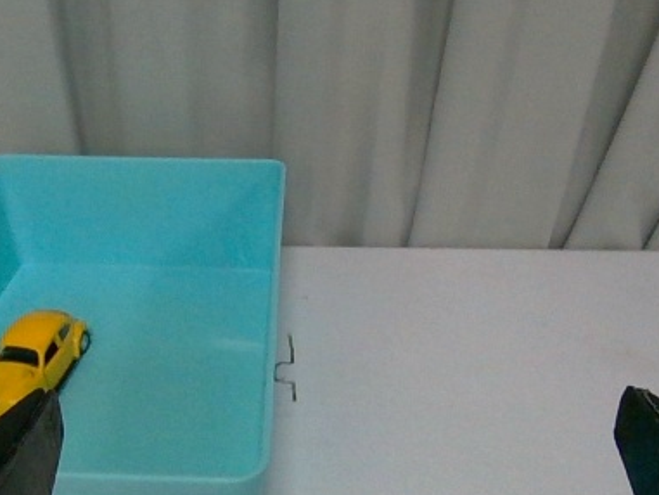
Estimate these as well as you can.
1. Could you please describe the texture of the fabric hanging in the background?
Soft vertical folds
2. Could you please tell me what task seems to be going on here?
The robot seems to be picking up a toy car from a bin or placing it there.
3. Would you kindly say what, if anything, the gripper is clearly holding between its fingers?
Nothing; the fingers are open
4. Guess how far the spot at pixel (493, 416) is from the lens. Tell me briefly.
The camera is 466 mm from the spot at pixel (493, 416).
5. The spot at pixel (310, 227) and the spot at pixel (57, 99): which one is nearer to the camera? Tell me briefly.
The spot at pixel (57, 99), I think.
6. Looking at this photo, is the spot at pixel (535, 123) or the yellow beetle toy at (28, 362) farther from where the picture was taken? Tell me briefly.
The spot at pixel (535, 123) is the more distant one.
